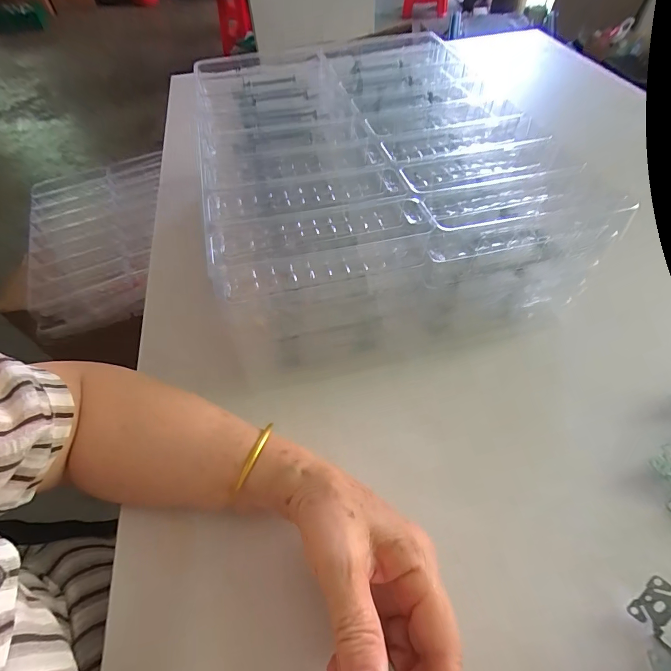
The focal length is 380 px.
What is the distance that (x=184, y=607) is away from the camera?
0.917ft

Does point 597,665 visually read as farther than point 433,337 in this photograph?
No

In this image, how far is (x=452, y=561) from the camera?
291 mm

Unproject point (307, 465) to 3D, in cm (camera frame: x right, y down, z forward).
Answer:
(-1.9, 9.0, 26.1)

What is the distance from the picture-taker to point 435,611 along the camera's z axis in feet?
0.66

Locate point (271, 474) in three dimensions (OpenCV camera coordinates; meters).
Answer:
(-0.044, 0.096, 0.262)

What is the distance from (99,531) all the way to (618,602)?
0.44 m

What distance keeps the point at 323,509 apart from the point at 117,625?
0.641ft

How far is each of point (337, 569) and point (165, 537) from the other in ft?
0.57

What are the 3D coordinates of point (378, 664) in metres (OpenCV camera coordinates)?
(0.021, 0.159, 0.183)

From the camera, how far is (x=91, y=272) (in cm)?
71.2

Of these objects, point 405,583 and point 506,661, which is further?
point 506,661

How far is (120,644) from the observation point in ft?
0.89

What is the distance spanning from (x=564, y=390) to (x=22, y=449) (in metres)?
0.42

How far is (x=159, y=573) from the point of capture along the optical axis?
0.29 meters

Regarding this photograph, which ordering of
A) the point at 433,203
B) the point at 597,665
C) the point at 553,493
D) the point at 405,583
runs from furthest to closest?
the point at 433,203 → the point at 553,493 → the point at 597,665 → the point at 405,583

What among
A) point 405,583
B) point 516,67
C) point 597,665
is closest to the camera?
point 405,583

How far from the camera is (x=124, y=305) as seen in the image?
73.6 cm

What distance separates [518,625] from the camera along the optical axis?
0.26 meters

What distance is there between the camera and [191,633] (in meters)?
0.27

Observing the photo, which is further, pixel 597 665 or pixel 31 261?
pixel 31 261

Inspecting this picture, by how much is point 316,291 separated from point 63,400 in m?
0.20

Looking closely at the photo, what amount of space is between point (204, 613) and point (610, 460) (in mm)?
345
